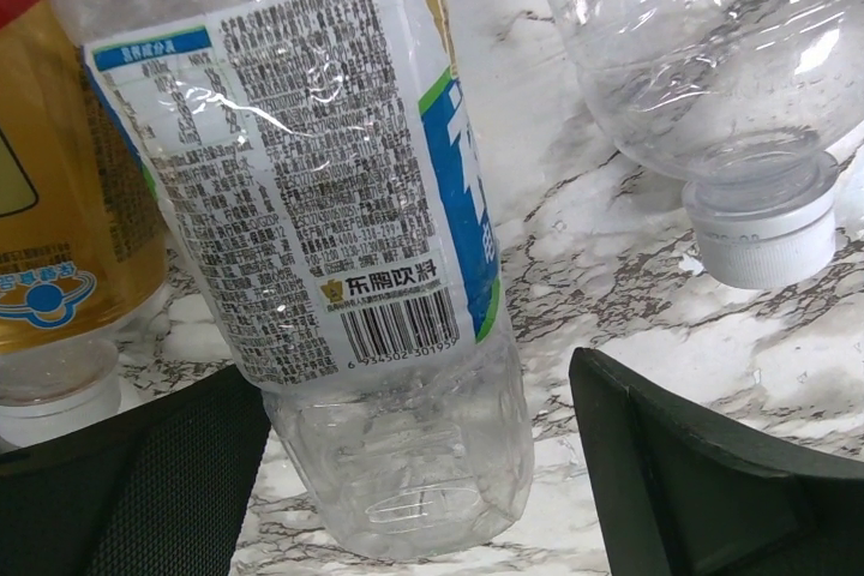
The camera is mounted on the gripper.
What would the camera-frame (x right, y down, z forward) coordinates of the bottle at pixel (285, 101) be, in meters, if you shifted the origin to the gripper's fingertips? (-0.018, -0.048, -0.069)
